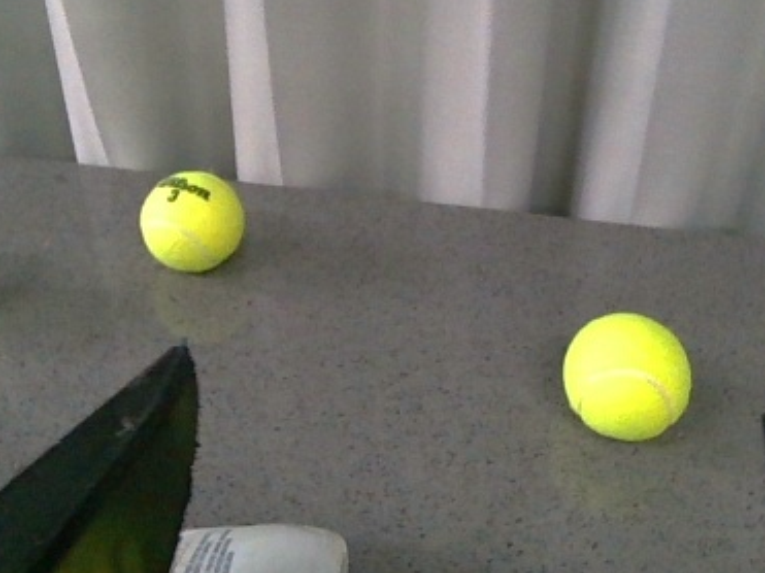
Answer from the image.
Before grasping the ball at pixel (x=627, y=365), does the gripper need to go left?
No.
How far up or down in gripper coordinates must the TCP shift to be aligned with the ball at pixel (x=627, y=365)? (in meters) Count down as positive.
0.223
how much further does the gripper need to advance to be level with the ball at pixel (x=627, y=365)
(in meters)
0.247
